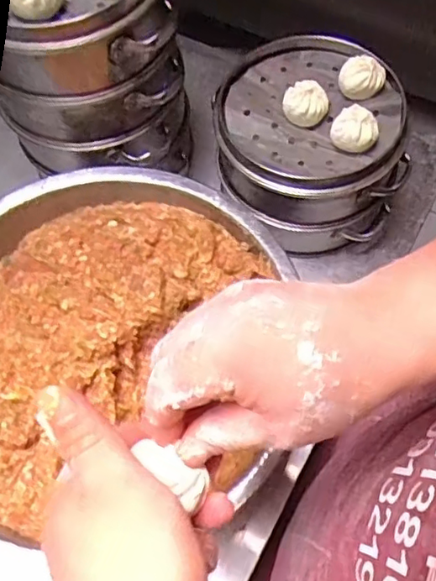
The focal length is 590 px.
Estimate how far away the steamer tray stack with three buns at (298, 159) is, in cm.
62.8
